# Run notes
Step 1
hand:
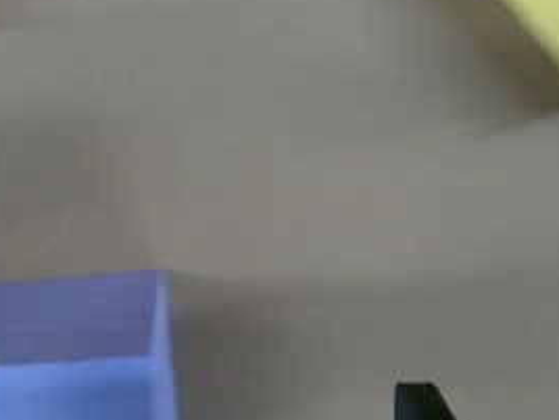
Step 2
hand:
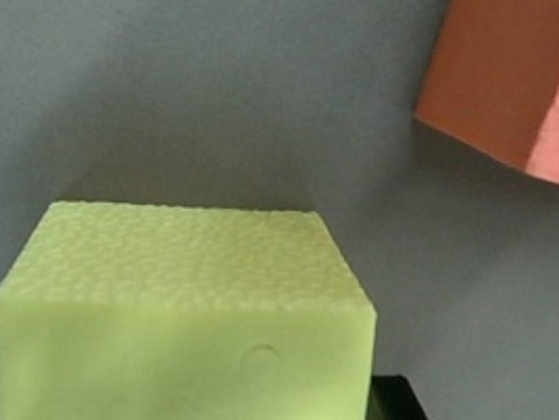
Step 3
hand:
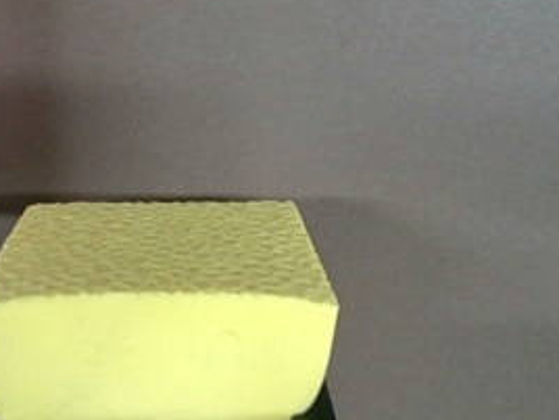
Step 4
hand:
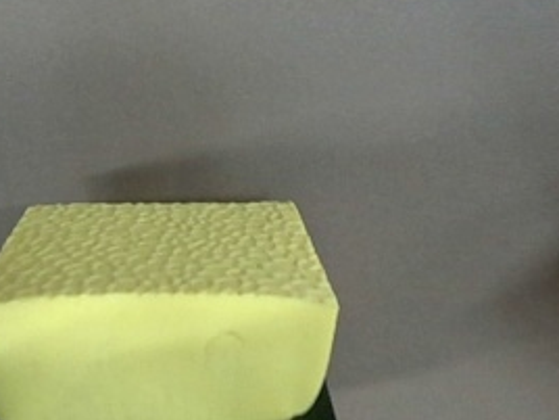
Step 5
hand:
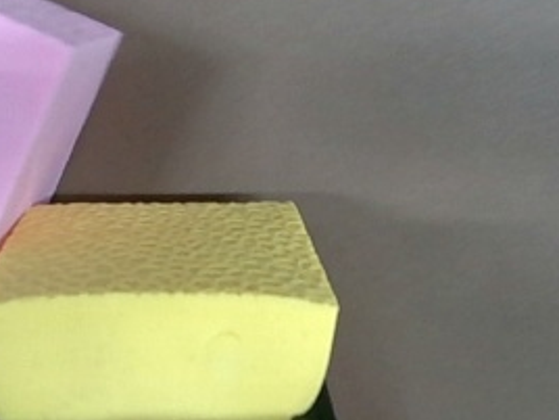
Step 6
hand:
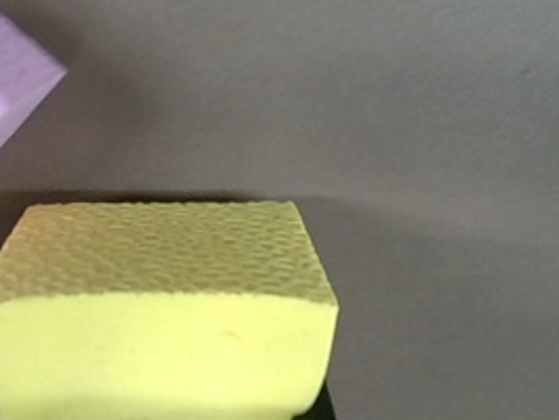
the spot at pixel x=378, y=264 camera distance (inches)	8.5
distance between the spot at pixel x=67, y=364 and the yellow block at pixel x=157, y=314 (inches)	0.7
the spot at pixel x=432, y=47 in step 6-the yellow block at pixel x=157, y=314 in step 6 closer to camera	yellow block at pixel x=157, y=314 in step 6
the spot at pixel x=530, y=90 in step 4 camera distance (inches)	8.2
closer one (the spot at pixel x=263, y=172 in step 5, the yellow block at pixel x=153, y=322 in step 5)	yellow block at pixel x=153, y=322 in step 5
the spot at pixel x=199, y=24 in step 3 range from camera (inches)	8.1
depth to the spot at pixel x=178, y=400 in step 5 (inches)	5.3
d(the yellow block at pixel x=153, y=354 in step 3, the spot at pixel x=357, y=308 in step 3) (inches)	3.9
